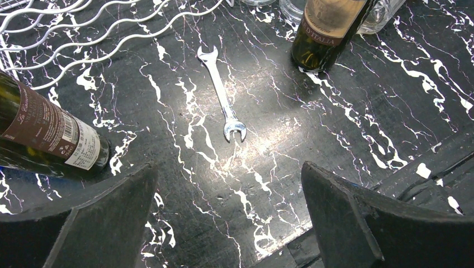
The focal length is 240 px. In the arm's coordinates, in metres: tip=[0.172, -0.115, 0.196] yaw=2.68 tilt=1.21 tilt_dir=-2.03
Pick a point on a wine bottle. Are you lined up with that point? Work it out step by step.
Wine bottle: pixel (51, 146)
Spot straight below the gripper: (228, 194)
Error right in the image: about -0.176 m
Error up in the image: about 0.034 m
Image right, in the arm's axes = (cos(yaw), sin(yaw)) = (cos(2.68), sin(2.68)) = (-0.895, 0.445)
Image up, in the arm's axes = (-sin(yaw), cos(yaw)) = (-0.445, -0.895)
Move = error right * image right + error up * image up = -0.176 * (-0.895, 0.445) + 0.034 * (-0.445, -0.895) = (0.142, -0.109) m
Target = tip + move = (0.172, -0.115) + (0.142, -0.109) = (0.314, -0.224) m
Distance to move = sqrt(0.142^2 + (-0.109)^2) = 0.179 m
Lined up (within 0.02 m)? 0.179 >= 0.02, so no
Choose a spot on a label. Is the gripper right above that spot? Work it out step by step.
Label: pixel (330, 16)
Spot straight below the gripper: (228, 194)
Error right in the image: about 0.114 m
Error up in the image: about 0.190 m
Image right, in the arm's axes = (cos(yaw), sin(yaw)) = (cos(2.68), sin(2.68)) = (-0.895, 0.445)
Image up, in the arm's axes = (-sin(yaw), cos(yaw)) = (-0.445, -0.895)
Move = error right * image right + error up * image up = 0.114 * (-0.895, 0.445) + 0.190 * (-0.445, -0.895) = (-0.187, -0.119) m
Target = tip + move = (0.172, -0.115) + (-0.187, -0.119) = (-0.015, -0.234) m
Distance to move = sqrt((-0.187)^2 + (-0.119)^2) = 0.222 m
Lined up (within 0.02 m)? 0.222 >= 0.02, so no
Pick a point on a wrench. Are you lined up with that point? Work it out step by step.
Wrench: pixel (234, 125)
Spot straight below the gripper: (228, 194)
Error right in the image: about 0.007 m
Error up in the image: about 0.097 m
Image right, in the arm's axes = (cos(yaw), sin(yaw)) = (cos(2.68), sin(2.68)) = (-0.895, 0.445)
Image up, in the arm's axes = (-sin(yaw), cos(yaw)) = (-0.445, -0.895)
Move = error right * image right + error up * image up = 0.007 * (-0.895, 0.445) + 0.097 * (-0.445, -0.895) = (-0.049, -0.084) m
Target = tip + move = (0.172, -0.115) + (-0.049, -0.084) = (0.123, -0.199) m
Distance to move = sqrt((-0.049)^2 + (-0.084)^2) = 0.097 m
Lined up (within 0.02 m)? 0.097 >= 0.02, so no
